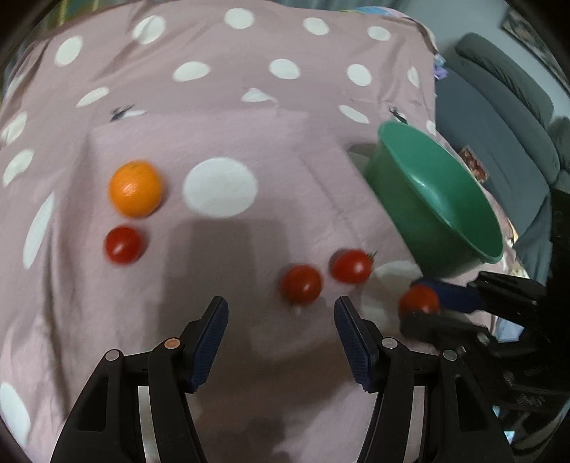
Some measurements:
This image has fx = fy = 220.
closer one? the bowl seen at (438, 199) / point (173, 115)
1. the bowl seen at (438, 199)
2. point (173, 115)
2
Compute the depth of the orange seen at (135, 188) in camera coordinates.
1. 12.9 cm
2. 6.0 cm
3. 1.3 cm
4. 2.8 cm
1
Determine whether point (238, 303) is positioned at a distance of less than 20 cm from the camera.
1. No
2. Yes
2
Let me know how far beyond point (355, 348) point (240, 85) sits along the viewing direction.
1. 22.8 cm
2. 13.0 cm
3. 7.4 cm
1
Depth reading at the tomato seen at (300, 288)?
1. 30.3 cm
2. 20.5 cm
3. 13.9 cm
3
